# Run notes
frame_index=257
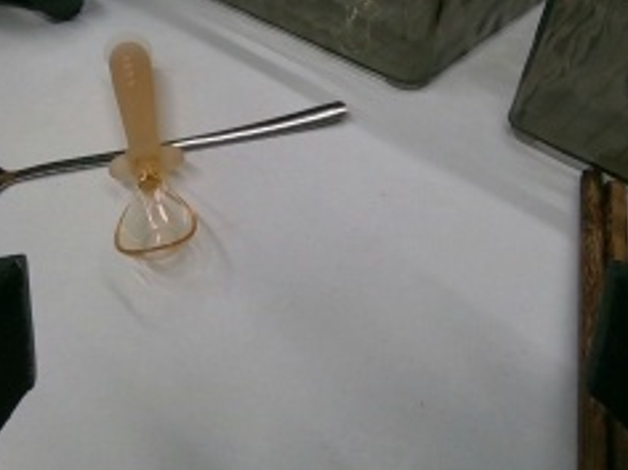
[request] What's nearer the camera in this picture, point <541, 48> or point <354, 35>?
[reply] Point <541, 48>.
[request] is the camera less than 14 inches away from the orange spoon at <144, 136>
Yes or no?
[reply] Yes.
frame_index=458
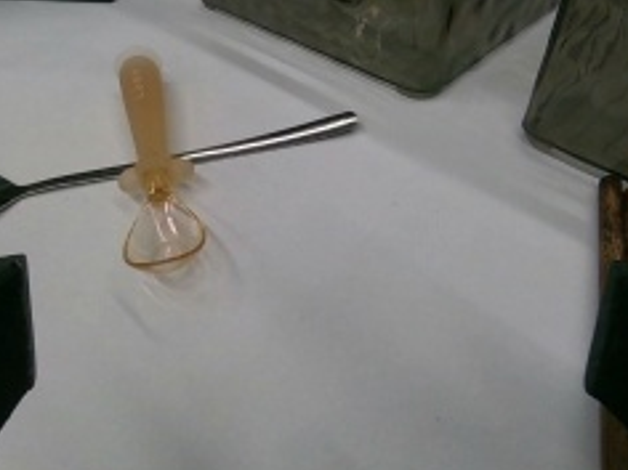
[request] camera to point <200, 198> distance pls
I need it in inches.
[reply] 8.2 inches.
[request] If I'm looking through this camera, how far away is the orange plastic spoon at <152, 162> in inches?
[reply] 8.2 inches.
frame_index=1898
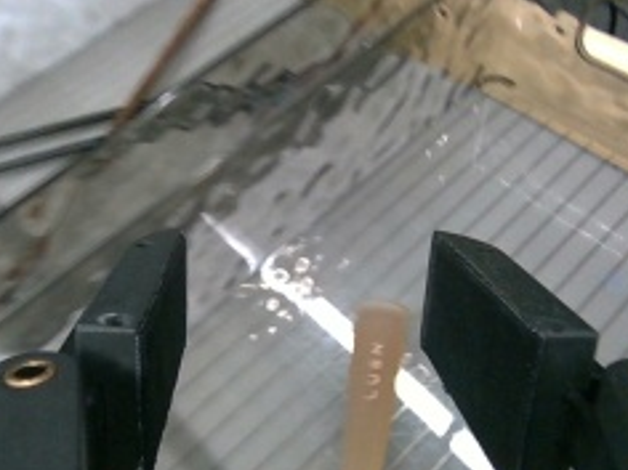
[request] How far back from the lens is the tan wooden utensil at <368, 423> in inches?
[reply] 8.0 inches.
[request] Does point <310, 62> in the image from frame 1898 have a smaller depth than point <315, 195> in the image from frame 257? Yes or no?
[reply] No.
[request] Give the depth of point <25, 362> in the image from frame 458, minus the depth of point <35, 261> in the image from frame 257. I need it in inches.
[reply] -4.0 inches.
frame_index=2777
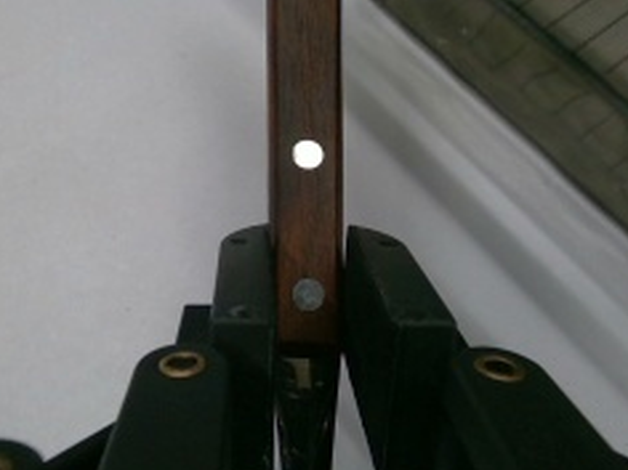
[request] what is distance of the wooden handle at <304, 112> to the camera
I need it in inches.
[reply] 3.6 inches.
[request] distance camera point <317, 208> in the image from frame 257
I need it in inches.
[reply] 8.0 inches.
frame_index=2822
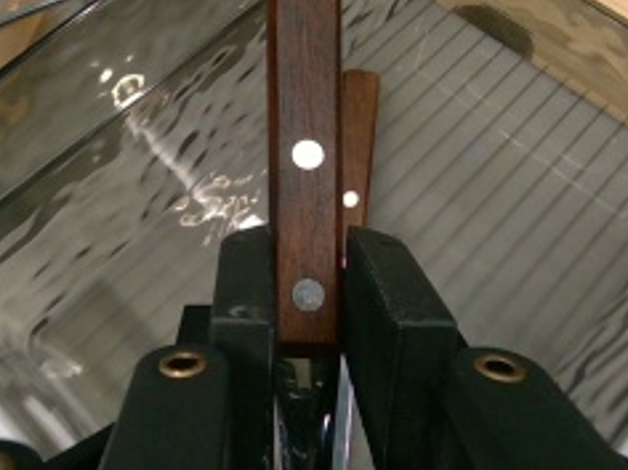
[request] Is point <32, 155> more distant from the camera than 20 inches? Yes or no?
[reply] No.
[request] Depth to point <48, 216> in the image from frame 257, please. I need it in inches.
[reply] 7.8 inches.
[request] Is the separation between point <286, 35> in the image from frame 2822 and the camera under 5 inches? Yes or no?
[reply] Yes.
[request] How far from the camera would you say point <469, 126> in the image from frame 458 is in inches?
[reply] 9.1 inches.
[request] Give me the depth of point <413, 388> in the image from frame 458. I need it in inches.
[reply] 6.2 inches.
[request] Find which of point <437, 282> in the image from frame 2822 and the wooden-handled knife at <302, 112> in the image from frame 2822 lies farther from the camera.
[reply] Point <437, 282> in the image from frame 2822.
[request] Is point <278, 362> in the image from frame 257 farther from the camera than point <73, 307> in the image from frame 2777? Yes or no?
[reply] Yes.
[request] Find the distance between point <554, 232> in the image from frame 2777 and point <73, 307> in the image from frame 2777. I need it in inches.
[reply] 4.8 inches.
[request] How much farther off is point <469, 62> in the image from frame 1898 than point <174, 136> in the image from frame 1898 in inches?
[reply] 2.5 inches.
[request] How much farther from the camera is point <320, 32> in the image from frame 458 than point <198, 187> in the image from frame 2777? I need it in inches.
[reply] 4.2 inches.
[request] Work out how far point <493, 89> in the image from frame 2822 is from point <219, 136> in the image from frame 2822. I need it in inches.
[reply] 5.0 inches.
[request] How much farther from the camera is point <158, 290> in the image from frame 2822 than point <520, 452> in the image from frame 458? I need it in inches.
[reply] 2.9 inches.
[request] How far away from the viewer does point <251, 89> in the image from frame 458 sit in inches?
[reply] 10.0 inches.
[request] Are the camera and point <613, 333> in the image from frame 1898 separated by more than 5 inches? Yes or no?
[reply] Yes.
